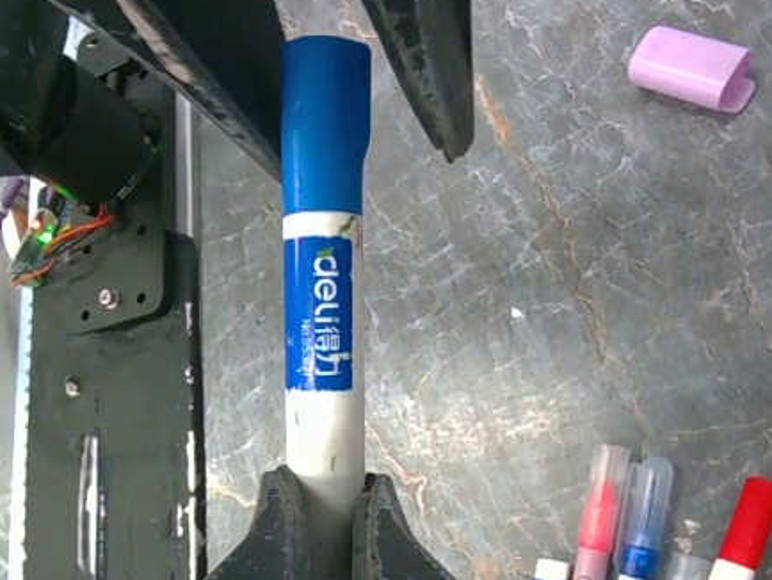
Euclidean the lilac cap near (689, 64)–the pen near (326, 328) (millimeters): 230
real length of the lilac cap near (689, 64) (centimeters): 4.7
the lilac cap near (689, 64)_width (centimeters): 2.4
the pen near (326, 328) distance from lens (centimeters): 13.7
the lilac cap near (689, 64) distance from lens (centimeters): 28.7
